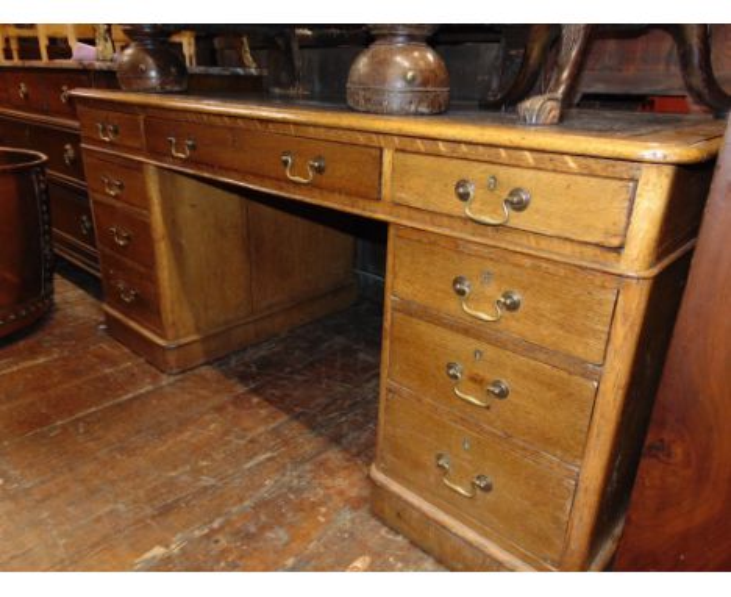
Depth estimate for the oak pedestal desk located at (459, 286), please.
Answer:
around 1.575 meters
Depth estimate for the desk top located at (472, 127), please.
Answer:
around 1.450 meters
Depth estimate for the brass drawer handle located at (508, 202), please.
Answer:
around 1.434 meters
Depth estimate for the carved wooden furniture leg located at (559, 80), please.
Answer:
around 1.568 meters
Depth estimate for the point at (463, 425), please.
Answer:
around 1.683 meters
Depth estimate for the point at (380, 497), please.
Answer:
around 1.928 meters
